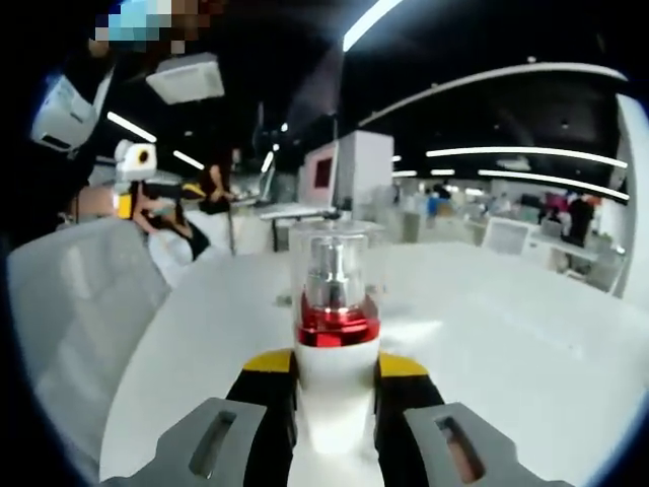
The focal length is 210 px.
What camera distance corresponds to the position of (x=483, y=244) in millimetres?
1403

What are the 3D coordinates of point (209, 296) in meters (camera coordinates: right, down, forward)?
(-0.240, 0.080, 0.349)

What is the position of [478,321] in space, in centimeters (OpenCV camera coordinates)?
(23.4, 11.1, 28.9)

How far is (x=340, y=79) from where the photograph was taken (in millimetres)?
504

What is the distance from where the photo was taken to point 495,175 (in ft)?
10.609

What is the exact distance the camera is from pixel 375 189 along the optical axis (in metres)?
4.355

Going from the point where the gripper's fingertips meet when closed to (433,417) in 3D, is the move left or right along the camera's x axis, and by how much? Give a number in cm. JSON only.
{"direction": "right", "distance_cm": 1.8}

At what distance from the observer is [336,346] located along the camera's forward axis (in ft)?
0.267

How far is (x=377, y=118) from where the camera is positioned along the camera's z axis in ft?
11.729

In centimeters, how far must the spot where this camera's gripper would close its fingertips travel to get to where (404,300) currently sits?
27.2

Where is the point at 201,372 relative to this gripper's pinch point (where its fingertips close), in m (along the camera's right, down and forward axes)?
(-0.160, 0.075, 0.047)

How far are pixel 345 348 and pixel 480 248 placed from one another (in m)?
1.040

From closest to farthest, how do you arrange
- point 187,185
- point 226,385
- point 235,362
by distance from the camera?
point 226,385 → point 235,362 → point 187,185

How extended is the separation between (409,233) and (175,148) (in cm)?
474.7

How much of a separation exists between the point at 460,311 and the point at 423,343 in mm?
128

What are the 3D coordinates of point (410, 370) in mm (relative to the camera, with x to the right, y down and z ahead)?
(33, 53, 84)

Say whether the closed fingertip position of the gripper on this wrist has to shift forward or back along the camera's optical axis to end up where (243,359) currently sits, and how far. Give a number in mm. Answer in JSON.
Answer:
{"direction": "forward", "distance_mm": 83}

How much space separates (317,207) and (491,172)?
4300 millimetres

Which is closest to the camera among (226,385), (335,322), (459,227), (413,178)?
(335,322)

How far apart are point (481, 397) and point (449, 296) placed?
25.7 cm

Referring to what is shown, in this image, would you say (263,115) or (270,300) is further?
(263,115)

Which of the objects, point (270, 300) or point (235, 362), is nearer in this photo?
point (235, 362)

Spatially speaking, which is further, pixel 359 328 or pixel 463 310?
pixel 463 310

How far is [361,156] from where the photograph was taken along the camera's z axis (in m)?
4.199

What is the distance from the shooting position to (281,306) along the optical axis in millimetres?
339

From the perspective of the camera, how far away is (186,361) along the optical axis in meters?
0.184

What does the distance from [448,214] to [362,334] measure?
3233 mm
